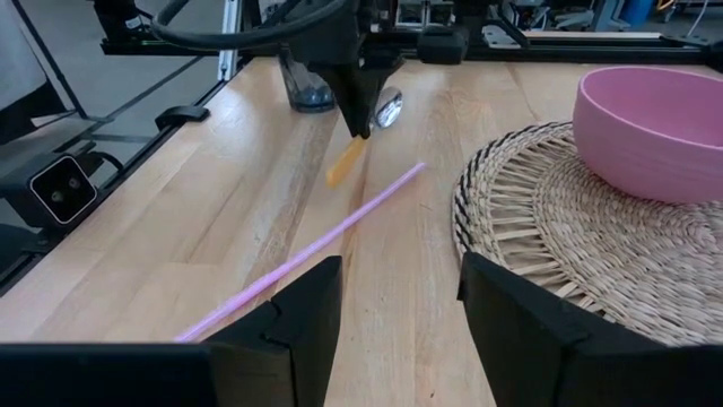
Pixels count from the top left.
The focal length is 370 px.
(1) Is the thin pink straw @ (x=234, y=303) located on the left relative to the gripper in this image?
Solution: yes
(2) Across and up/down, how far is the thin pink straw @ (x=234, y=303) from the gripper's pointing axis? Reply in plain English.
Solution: To line the gripper up with the thin pink straw @ (x=234, y=303) in its own frame, it should move 3.8 in left and 3.5 in down.
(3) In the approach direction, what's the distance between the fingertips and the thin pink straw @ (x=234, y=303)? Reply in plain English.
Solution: The gripper's remaining advance to be level with the thin pink straw @ (x=234, y=303) is 4.2 in.
